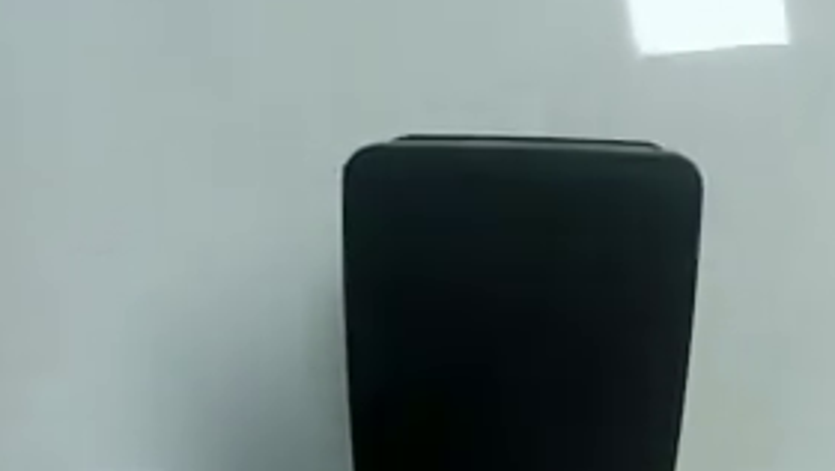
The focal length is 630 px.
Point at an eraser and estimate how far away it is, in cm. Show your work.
Position in the image: (517, 433)
Edge pixels: (353, 442), (678, 442)
Size in pixels = 678 - 353 = 325 px
True size ~ 5.1 cm
Depth = focal length * true size / size in pixels = 630 * 5.1 / 325 = 9.9 cm
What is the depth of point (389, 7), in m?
0.134
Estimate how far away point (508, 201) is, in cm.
8.4
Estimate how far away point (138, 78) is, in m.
0.139
